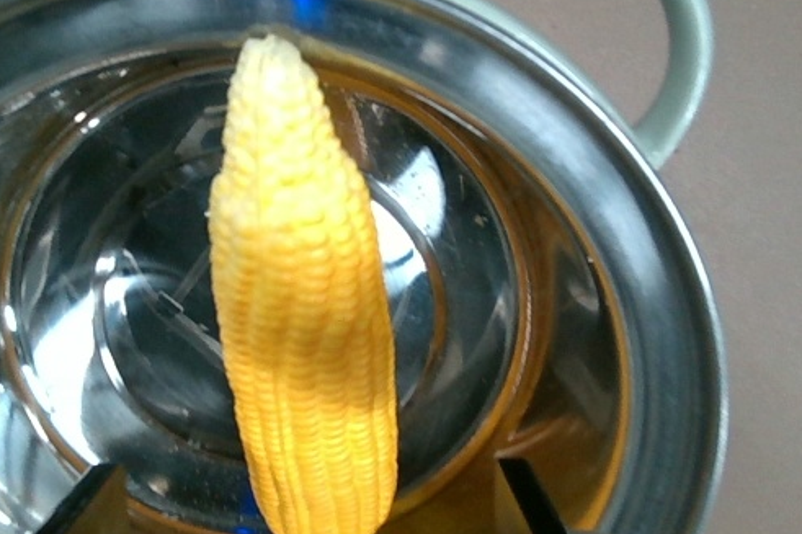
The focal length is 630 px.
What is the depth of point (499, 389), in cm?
22.3
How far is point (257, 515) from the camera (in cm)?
24.5
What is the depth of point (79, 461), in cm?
23.7
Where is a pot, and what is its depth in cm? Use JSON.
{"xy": [26, 146], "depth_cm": 19.4}
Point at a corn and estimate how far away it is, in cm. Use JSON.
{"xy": [294, 253], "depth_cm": 15.5}
